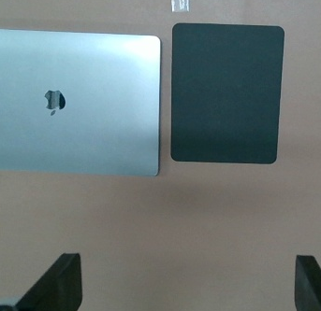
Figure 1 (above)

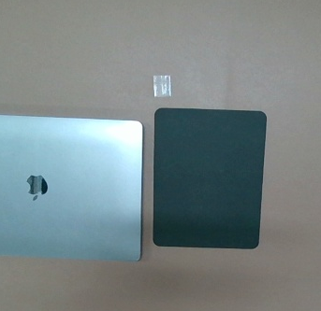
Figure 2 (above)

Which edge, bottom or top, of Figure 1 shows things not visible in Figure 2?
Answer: bottom
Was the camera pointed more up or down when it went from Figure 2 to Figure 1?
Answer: down
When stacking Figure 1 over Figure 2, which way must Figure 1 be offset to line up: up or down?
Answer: down
